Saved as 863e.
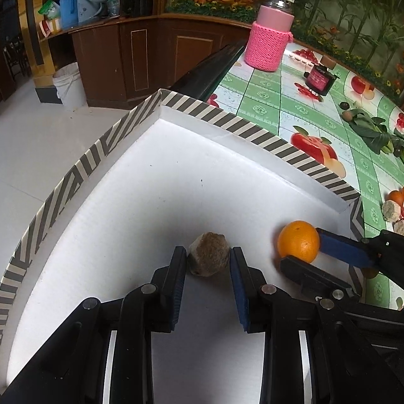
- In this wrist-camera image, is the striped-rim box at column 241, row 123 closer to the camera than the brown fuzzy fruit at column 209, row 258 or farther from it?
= farther
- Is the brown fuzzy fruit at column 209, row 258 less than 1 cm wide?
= no
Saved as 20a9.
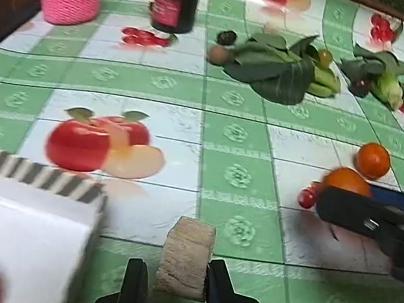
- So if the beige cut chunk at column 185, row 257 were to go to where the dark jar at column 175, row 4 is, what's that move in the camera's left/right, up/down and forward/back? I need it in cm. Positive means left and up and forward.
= 0.4, 24.8, 25.0
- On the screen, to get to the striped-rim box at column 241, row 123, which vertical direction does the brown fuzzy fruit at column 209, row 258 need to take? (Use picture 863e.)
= up
